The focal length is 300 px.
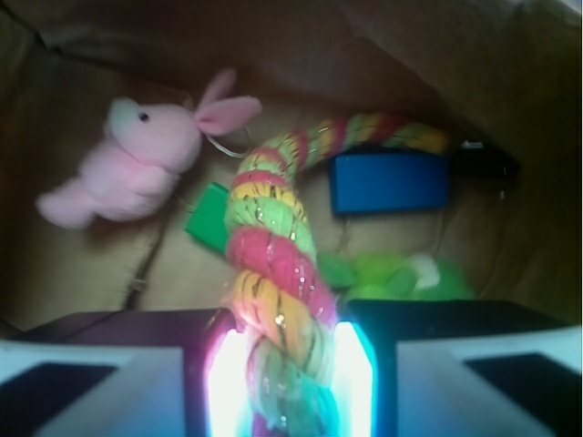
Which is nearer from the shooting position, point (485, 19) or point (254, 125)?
point (485, 19)

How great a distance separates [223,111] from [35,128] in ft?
0.403

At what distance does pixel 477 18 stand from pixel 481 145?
6.9 cm

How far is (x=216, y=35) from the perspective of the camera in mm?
145

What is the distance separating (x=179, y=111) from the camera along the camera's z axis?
13.8cm

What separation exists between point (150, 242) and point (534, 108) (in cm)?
17.6

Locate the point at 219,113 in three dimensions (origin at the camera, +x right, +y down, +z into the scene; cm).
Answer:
(-2.6, -5.0, 13.7)

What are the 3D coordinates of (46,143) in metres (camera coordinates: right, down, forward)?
(-0.135, -0.047, 0.167)

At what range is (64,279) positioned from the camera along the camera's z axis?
161 millimetres

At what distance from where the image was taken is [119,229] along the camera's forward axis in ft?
0.542

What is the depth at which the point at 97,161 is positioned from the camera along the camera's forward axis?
137mm

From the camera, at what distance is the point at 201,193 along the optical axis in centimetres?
17.3

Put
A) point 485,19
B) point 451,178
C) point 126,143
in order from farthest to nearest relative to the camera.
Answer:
point 451,178, point 126,143, point 485,19

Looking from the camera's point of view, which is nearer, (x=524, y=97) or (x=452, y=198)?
(x=524, y=97)

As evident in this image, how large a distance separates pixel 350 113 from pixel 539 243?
104 mm

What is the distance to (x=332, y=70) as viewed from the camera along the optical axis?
14.8cm

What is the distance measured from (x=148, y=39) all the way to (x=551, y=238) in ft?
0.681

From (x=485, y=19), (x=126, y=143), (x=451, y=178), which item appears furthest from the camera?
(x=451, y=178)

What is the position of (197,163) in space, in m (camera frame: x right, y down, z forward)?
(-0.046, -0.034, 0.173)

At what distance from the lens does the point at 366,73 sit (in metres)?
0.141

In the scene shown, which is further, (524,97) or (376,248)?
(376,248)

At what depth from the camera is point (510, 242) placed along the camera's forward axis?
13.4cm

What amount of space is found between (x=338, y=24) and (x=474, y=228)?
4.77 inches
